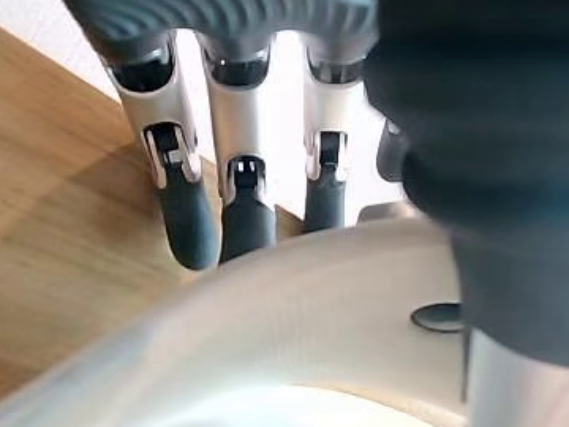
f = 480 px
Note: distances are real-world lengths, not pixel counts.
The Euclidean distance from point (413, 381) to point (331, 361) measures 15 mm.
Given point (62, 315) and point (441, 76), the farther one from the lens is point (62, 315).
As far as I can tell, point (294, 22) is 65 mm from the camera.
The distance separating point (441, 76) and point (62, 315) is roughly 93 mm.
